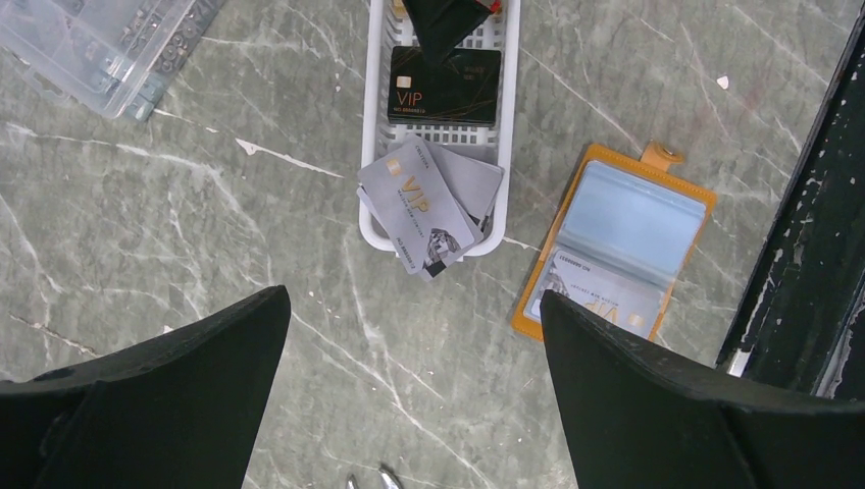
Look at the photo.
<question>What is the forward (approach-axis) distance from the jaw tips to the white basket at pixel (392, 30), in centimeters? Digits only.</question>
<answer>26.9</answer>
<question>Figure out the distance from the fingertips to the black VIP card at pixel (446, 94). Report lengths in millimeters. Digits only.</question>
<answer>239</answer>
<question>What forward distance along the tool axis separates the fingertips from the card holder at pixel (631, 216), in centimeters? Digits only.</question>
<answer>15.0</answer>
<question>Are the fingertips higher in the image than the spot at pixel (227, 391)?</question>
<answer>yes</answer>
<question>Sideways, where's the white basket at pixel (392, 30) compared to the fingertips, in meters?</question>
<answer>left: 0.027</answer>
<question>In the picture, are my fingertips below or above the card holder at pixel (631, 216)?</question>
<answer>below</answer>
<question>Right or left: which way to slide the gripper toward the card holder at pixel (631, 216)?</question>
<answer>right</answer>
